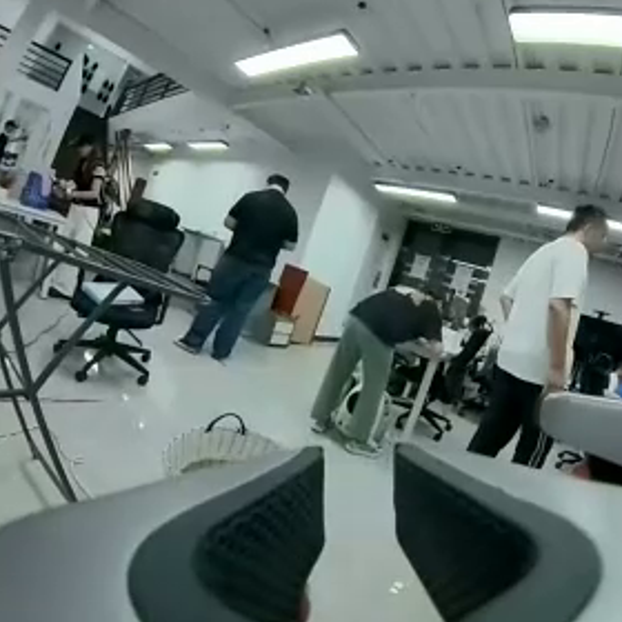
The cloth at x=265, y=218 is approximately 0.51 m in width.
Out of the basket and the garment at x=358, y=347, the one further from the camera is the garment.
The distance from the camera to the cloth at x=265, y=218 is 2.73 m.
